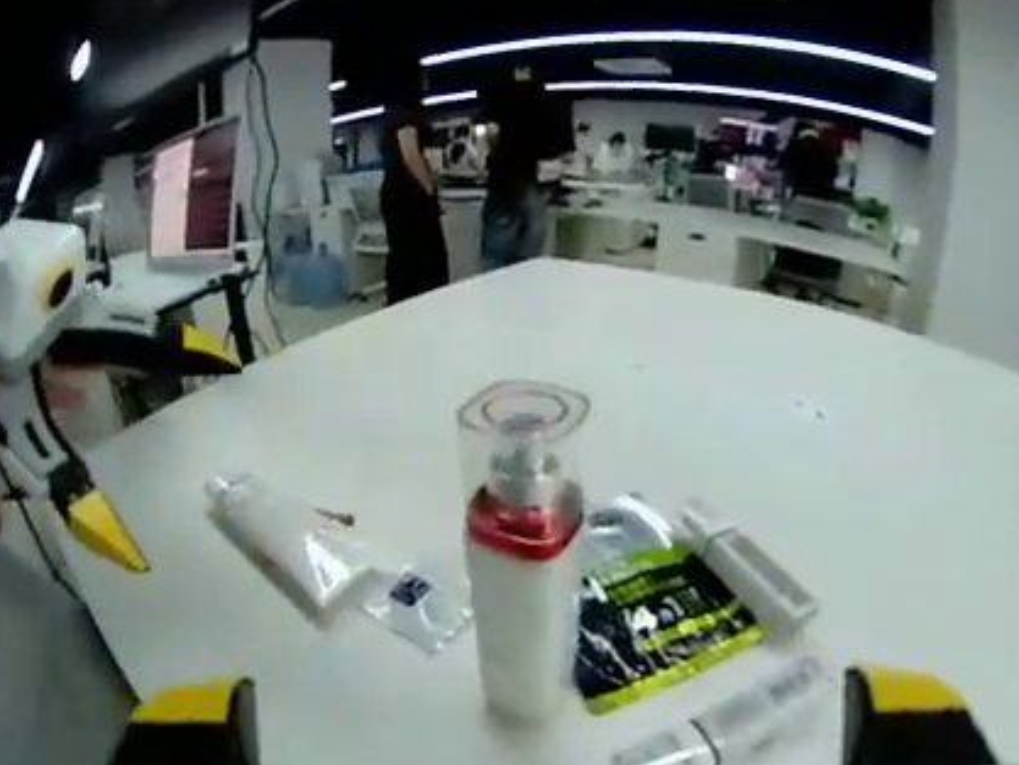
Quick check: width of the bottle near <524, 502>?
3.9 cm
Compute the depth of the bottle near <524, 502> in camera coordinates.
17.1 cm
